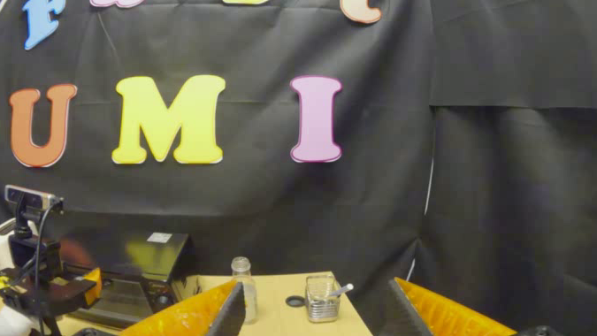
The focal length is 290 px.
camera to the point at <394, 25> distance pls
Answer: 807 millimeters, roughly.
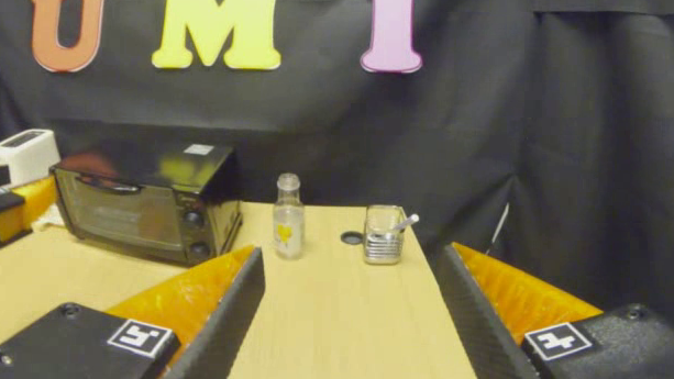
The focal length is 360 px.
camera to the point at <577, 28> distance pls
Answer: 597 millimeters, roughly.
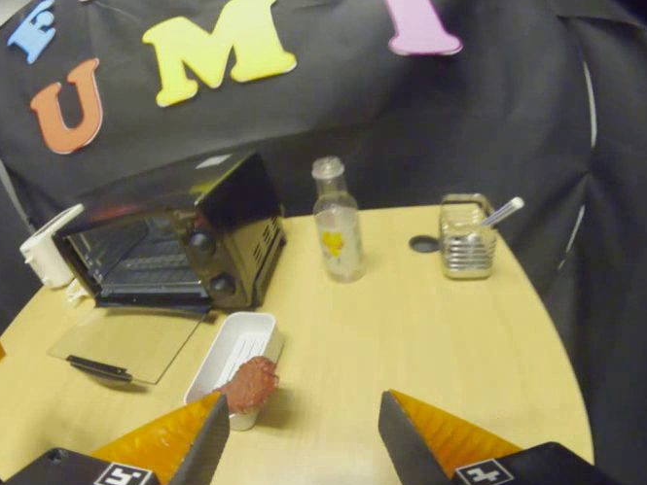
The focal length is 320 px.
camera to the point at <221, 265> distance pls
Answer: 366 millimeters, roughly.
